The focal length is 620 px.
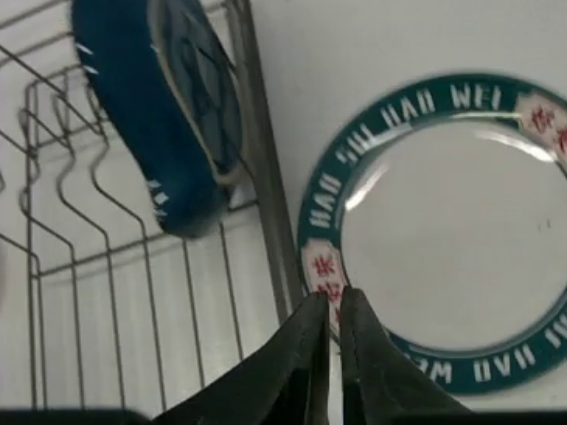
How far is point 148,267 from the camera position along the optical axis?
0.455 m

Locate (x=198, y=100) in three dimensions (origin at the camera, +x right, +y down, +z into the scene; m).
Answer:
(-0.046, -0.062, 0.350)

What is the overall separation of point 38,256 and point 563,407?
15.51 inches

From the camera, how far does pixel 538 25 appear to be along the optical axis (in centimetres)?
38.8

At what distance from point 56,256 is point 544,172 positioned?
0.362m

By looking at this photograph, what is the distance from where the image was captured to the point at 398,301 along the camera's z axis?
0.372 meters

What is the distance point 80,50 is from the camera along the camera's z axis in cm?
31.6

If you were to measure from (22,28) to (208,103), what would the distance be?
0.317m

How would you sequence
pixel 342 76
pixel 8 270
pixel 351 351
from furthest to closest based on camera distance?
pixel 8 270 > pixel 342 76 > pixel 351 351

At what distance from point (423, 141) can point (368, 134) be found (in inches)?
1.42

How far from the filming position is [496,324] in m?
0.344

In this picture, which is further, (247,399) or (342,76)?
(342,76)

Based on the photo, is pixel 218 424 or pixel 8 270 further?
pixel 8 270

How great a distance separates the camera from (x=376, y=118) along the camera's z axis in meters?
0.402

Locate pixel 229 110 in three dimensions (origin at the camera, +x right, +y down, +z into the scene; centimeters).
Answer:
(-3.3, -6.3, 39.1)

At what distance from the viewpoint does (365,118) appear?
1.319 feet

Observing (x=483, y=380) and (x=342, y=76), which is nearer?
(x=483, y=380)

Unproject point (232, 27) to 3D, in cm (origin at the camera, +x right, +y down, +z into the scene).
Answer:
(-3.8, -14.1, 47.8)

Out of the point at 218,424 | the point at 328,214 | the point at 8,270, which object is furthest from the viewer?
the point at 8,270

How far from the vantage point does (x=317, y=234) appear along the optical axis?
0.397m

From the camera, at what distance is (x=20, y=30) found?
59.0 cm

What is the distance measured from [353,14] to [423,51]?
0.065 m

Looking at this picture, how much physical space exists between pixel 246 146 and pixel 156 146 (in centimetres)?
12.1
